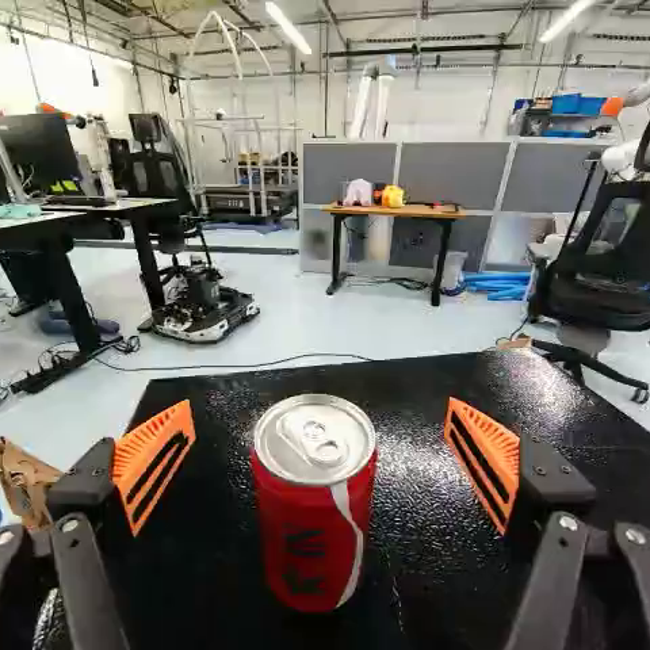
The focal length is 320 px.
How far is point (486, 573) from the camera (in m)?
0.189
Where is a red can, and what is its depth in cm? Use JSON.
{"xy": [314, 523], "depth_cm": 13.8}
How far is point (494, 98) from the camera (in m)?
5.994
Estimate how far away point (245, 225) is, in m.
5.261
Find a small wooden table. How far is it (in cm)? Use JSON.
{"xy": [390, 211], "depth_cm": 229.7}
